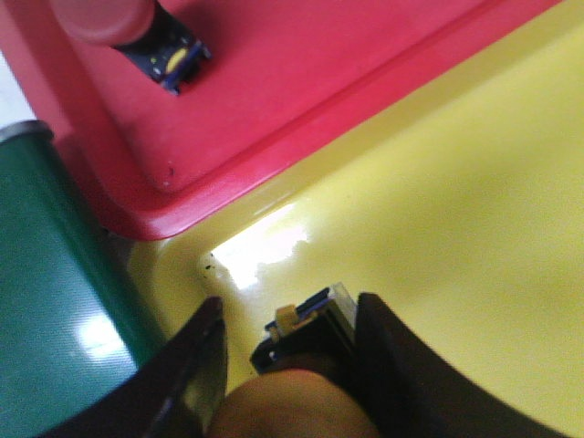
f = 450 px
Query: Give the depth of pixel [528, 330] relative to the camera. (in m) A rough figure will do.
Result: 0.22
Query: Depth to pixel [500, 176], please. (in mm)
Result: 223
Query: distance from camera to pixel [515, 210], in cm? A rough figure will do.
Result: 22
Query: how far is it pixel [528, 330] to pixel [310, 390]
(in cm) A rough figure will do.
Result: 18
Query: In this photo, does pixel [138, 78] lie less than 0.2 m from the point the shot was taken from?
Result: nope
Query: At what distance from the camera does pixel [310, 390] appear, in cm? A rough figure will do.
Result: 8
